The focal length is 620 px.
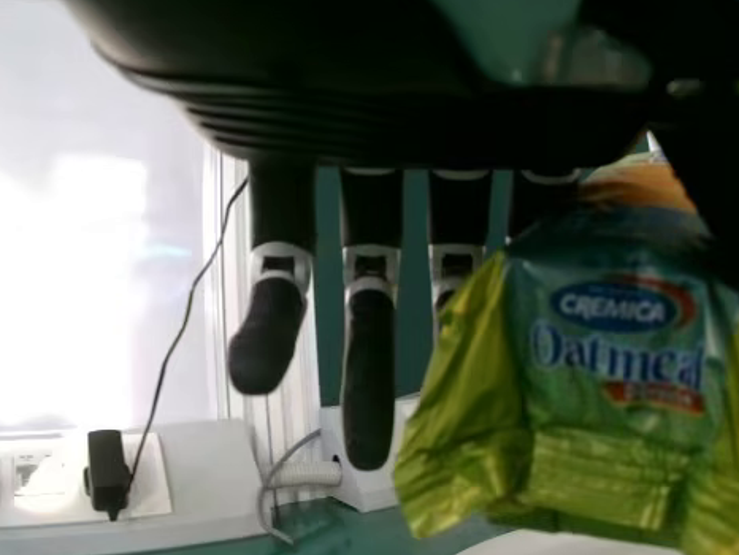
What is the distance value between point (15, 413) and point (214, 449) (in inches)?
7.37

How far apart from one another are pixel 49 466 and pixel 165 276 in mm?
205

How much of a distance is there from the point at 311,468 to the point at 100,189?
33.2 cm

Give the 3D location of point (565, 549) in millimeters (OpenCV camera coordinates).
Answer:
(114, 162, 331)

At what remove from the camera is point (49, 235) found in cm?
54.0

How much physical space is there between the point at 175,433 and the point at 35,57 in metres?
0.398

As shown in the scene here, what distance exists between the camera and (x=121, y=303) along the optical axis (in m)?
0.554

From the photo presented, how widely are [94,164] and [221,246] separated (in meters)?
0.150

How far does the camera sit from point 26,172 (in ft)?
1.771

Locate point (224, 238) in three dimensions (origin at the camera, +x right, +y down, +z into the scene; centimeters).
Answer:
(-14.2, -3.8, 59.6)

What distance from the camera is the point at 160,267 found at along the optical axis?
573 millimetres

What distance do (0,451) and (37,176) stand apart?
0.254 metres

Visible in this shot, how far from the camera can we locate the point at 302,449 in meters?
0.574

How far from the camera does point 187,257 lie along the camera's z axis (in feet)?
1.916

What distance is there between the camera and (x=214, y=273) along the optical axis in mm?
588

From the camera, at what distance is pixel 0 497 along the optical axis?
434 mm

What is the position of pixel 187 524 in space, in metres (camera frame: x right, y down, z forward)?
(-0.147, 0.194, 0.457)

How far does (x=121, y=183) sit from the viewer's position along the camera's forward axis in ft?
1.879

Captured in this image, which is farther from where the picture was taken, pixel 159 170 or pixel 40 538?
pixel 159 170
